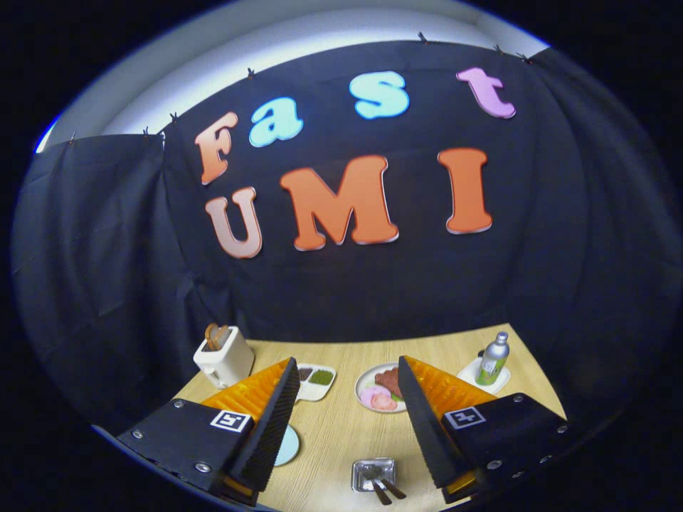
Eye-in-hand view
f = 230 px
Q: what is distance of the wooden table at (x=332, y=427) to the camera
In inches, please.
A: approximately 16.1 inches
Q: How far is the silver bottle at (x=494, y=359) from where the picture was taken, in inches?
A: approximately 14.9 inches
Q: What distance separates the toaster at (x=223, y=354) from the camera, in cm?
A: approximately 55.2 centimetres
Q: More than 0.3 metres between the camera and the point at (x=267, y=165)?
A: yes
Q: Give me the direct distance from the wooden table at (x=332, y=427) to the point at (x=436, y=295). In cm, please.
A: approximately 58.1 centimetres
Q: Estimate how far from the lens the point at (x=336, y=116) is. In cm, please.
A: approximately 61.4 centimetres
